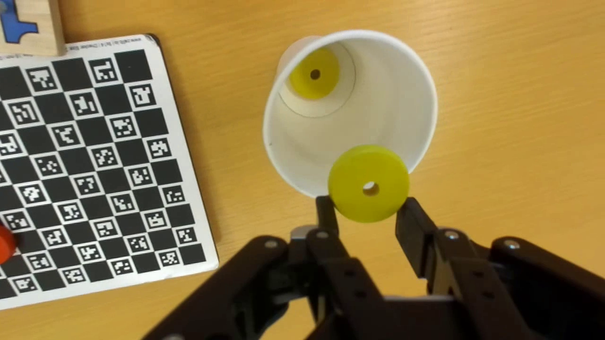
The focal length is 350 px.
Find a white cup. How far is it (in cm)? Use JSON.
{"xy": [393, 109], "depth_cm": 21.2}
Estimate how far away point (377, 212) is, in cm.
15.6
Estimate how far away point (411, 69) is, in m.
0.17
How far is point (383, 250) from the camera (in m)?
0.36
